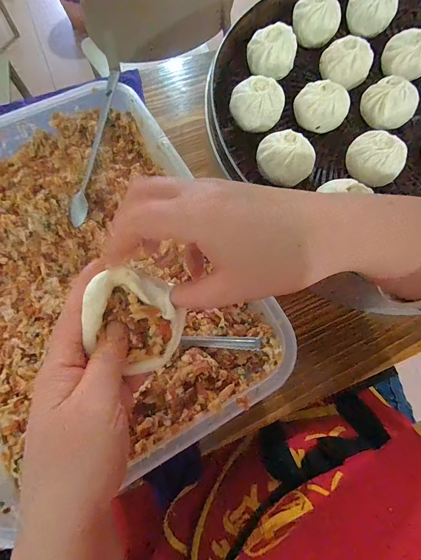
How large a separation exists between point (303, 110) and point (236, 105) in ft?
0.287

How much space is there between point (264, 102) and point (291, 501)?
1.366 ft

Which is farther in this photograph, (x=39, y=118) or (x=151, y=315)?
(x=39, y=118)

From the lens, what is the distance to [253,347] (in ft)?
0.932

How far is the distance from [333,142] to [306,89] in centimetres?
7.4

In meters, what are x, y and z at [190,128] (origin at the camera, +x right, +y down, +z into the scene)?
(-0.031, -0.240, 0.505)

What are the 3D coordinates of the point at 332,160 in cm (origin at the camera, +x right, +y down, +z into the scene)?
(15.9, -15.4, 40.6)

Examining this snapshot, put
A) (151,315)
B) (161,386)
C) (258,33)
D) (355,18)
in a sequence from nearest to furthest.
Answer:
(151,315) → (161,386) → (258,33) → (355,18)

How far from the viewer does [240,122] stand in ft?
1.299

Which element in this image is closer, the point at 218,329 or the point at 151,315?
the point at 151,315

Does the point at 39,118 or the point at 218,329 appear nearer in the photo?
the point at 218,329

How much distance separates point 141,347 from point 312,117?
14.04 inches

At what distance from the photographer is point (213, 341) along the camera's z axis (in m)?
0.292

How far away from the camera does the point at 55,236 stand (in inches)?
14.14

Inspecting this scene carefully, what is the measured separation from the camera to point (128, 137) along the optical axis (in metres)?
0.379

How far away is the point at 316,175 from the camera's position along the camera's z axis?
399 millimetres

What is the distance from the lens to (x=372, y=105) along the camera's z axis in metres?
0.400

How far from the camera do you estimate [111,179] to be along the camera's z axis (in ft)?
1.196

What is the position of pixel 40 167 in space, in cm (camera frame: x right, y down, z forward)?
(-19.2, -12.7, 36.8)

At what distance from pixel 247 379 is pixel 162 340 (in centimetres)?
10.9

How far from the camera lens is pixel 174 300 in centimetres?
19.8

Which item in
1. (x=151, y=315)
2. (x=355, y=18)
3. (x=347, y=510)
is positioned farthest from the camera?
(x=355, y=18)
